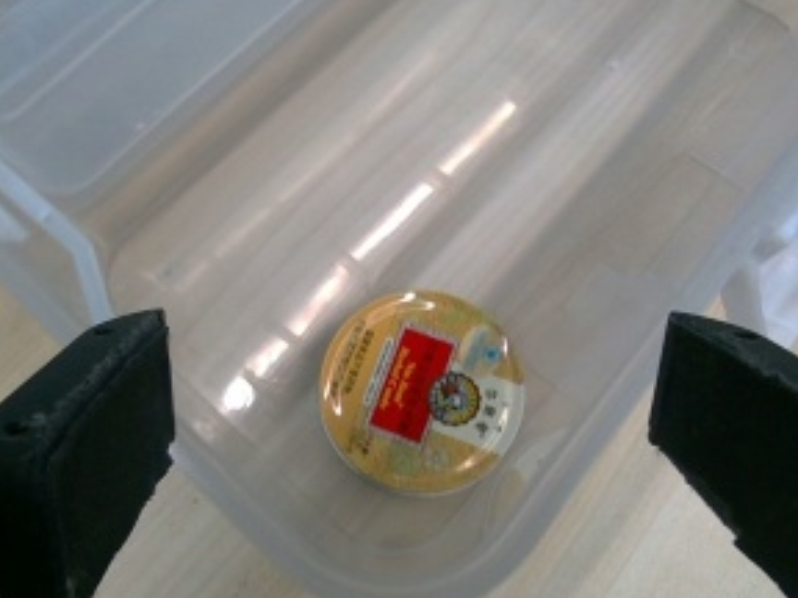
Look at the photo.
Judging by the image, how wide do you think the round tin at (422, 372) is?
a: 139 mm
b: 16 mm
c: 33 mm
d: 68 mm
=> d
How far away from the viewer does the plastic container at (239, 148) sit?
a: 271 mm
b: 126 mm
c: 583 mm
=> a
Find the depth of the round tin at (422, 372).
a: 207 mm
b: 361 mm
c: 626 mm
=> a
